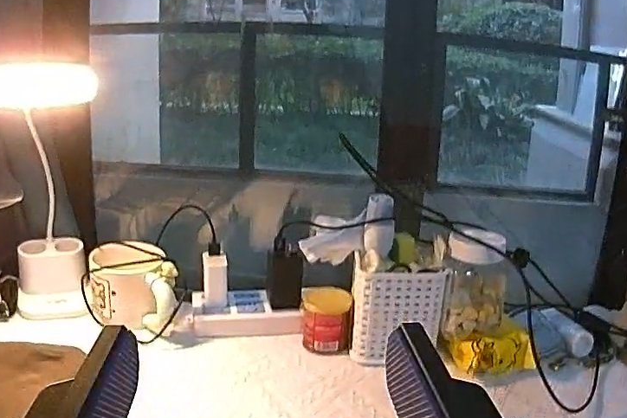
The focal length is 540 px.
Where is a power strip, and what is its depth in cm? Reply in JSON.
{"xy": [247, 316], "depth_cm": 61.4}
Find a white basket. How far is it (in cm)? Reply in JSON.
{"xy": [391, 300], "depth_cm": 53.4}
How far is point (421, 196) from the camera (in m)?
0.677
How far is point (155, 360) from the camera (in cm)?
56.0
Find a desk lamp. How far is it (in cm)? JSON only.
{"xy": [20, 86], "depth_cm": 50.1}
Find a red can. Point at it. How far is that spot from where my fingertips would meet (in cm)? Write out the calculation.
Where the fingertips would meet: at (266, 340), depth ≈ 12.9 cm
Red can: at (323, 305), depth ≈ 57.8 cm
Ahead = object depth − fingertip depth = 57.8 − 12.9 = 44.9 cm
Right of the fingertips ≈ 6.7 cm
Down from the fingertips ≈ 8.7 cm
Distance = √(ahead² + right² + down²) = √(44.9² + 6.7² + 8.7²) = 46.2 cm
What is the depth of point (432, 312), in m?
0.534
